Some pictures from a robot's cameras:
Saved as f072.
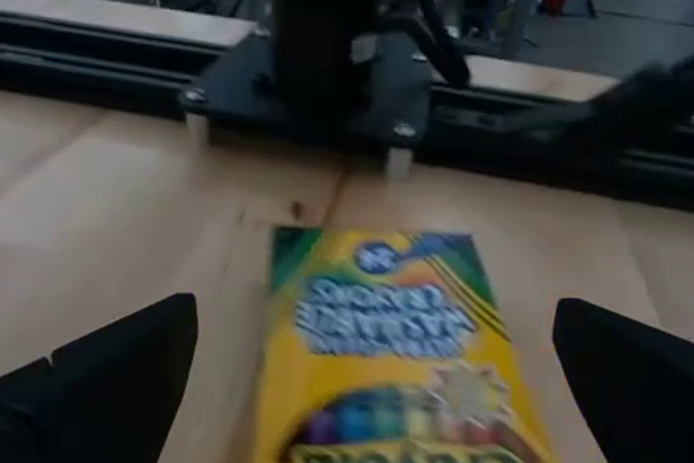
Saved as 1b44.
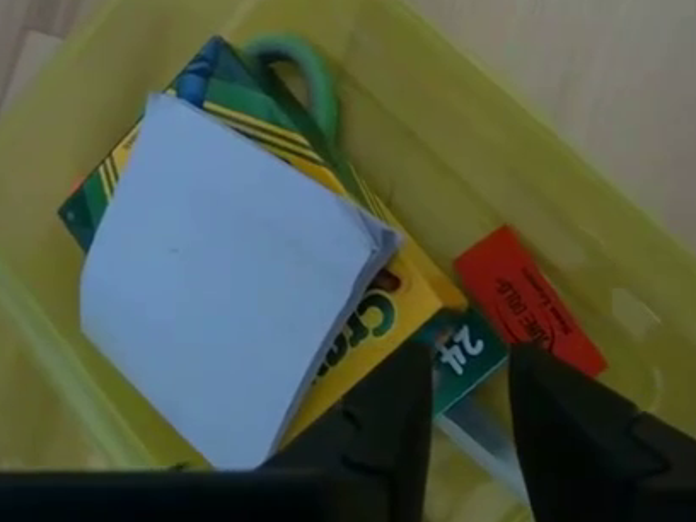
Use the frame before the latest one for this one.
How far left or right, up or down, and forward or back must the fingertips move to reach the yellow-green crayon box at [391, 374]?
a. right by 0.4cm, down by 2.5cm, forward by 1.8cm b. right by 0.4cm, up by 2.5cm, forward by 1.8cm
a. right by 0.4cm, down by 2.5cm, forward by 1.8cm
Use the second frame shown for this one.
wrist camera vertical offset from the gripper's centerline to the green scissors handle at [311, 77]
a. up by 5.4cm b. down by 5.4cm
a. up by 5.4cm
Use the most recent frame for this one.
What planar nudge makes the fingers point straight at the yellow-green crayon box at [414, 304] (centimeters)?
left by 1.3cm, up by 0.1cm
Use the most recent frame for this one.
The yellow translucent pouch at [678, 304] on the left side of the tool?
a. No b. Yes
a. No
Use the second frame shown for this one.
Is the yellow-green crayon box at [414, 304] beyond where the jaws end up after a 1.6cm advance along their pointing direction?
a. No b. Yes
b. Yes
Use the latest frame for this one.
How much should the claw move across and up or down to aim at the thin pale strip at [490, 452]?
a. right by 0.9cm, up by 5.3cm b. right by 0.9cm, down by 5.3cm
b. right by 0.9cm, down by 5.3cm
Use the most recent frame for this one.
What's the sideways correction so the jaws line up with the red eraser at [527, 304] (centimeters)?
right by 1.9cm
